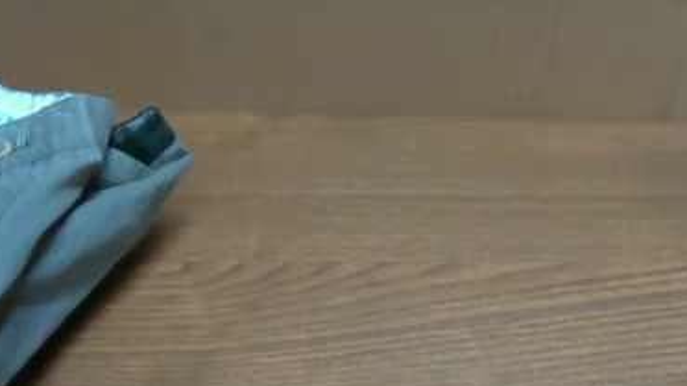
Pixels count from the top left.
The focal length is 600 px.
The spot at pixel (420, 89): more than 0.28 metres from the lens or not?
yes
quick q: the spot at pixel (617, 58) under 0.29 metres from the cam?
no
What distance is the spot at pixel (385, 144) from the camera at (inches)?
22.3 inches
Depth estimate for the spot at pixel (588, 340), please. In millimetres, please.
343 millimetres
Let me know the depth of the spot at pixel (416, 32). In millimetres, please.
580 millimetres
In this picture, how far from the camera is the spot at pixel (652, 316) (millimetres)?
362 millimetres
